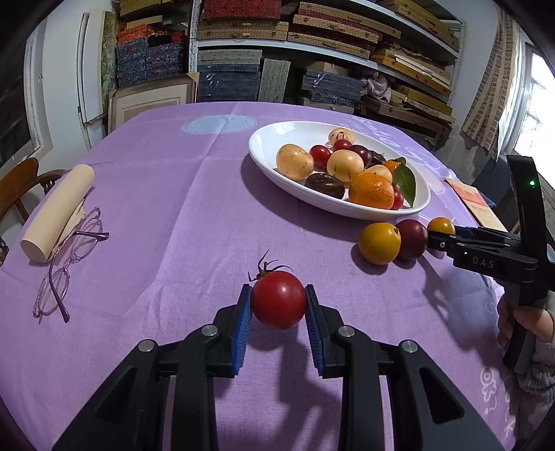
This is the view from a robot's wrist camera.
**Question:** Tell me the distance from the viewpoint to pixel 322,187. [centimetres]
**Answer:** 19.9

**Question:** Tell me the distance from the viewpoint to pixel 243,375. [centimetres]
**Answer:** 10.8

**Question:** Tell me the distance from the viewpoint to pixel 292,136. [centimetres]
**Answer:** 32.0

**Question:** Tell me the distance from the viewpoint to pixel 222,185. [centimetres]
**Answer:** 23.7

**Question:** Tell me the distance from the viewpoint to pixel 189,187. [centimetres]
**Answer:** 23.0

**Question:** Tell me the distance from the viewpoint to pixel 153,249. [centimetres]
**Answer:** 16.3

